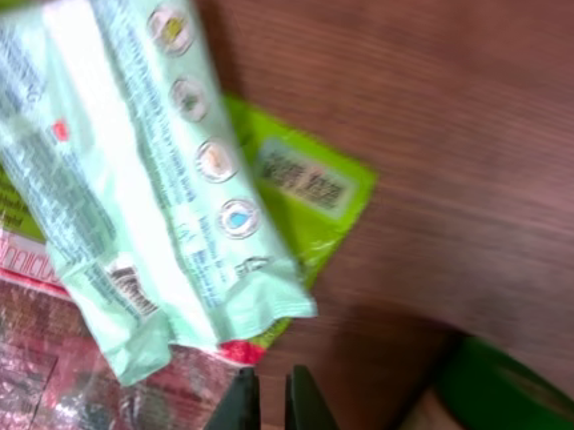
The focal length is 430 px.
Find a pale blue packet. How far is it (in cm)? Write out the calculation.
Position in the image: (80, 71)
Endpoints: (23, 194), (225, 112)
Span in the image = sqrt((225 - 23)^2 + (194 - 112)^2) = 218 px
Real span ≈ 6.8 cm
Depth = focal length * real span / span in the image = 430 * 6.8 / 218 = 13.4 cm
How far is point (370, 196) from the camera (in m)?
0.176
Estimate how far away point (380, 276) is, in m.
0.187
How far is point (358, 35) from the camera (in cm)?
15.8
